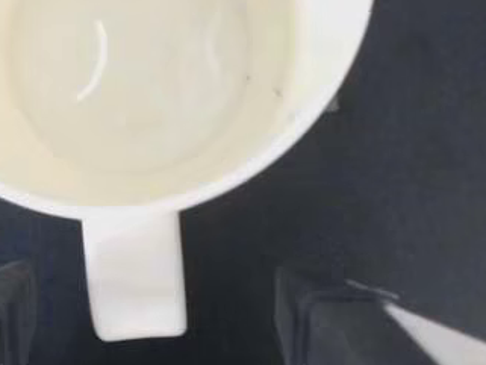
**Question:** Before the grasp: does the handle fit within a 0.033 meters grip aperture?
**Answer:** Yes

